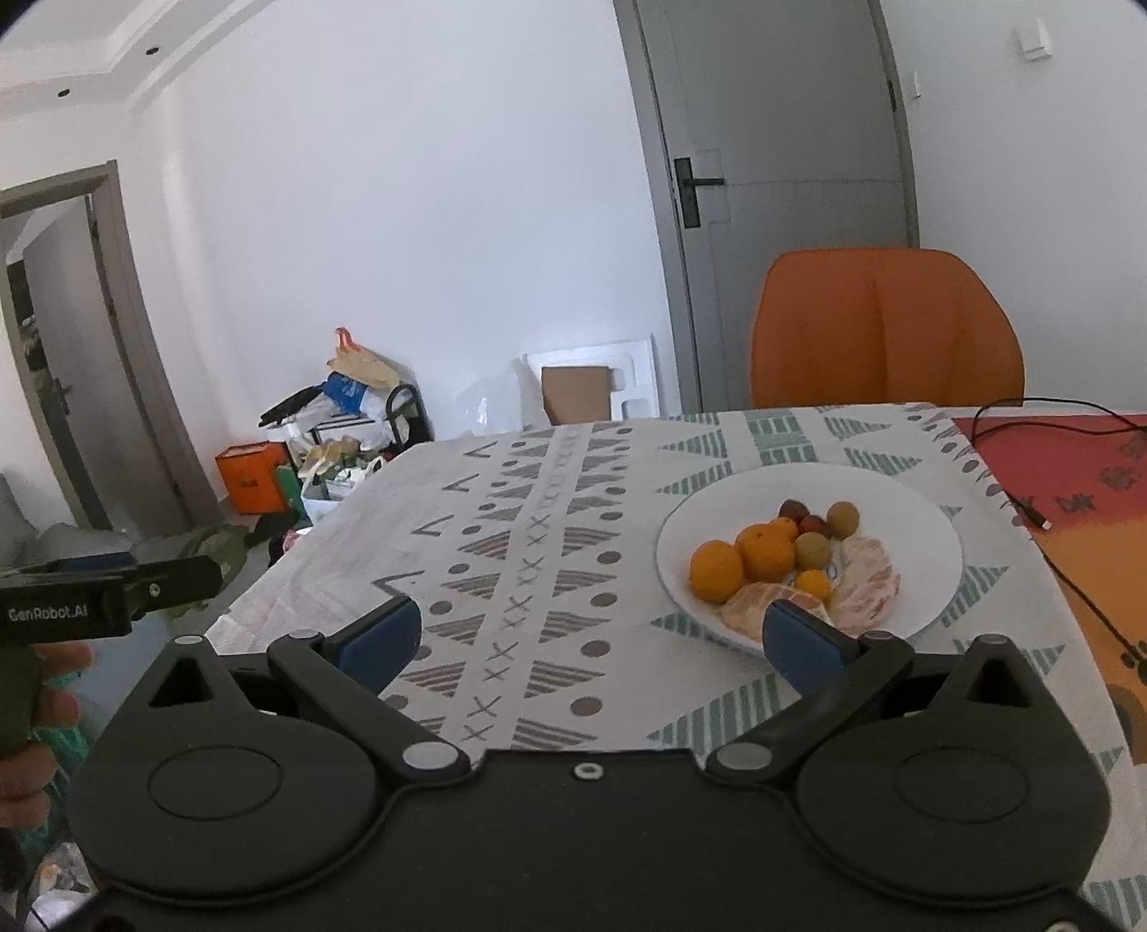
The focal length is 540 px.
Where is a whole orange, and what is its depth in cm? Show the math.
Position in the image: (715, 568)
Opposite edges: (712, 541), (720, 604)
Span in the image = sqrt((720 - 712)^2 + (604 - 541)^2) = 64 px
Actual span ≈ 4.0 cm
Distance from the camera = focal length * actual span / span in the image = 540 * 4.0 / 64 = 33.8 cm
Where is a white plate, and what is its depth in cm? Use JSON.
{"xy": [917, 535], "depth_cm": 31.5}
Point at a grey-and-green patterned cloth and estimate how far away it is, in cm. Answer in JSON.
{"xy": [520, 542], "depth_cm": 44.0}
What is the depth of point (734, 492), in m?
0.399
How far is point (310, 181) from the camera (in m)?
1.658
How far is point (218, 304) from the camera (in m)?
1.971
